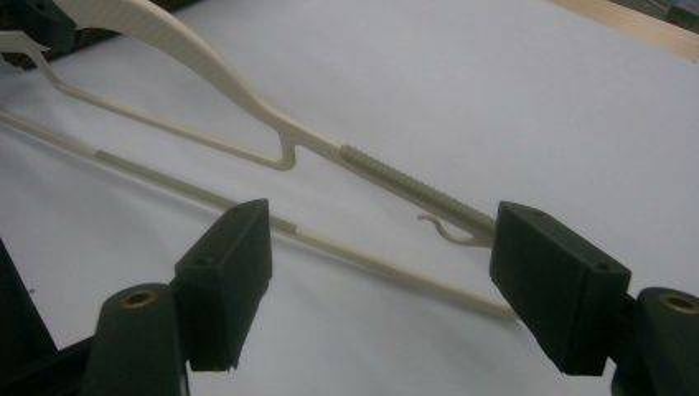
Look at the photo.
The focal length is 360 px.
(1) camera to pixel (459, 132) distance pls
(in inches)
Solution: 10.6 in
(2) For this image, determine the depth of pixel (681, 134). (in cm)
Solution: 27.0 cm
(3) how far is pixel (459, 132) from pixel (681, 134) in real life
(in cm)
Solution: 16.9 cm
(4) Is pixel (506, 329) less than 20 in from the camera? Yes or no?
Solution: yes
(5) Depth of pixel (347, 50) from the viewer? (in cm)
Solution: 32.4 cm
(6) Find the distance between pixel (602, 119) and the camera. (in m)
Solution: 0.278 m
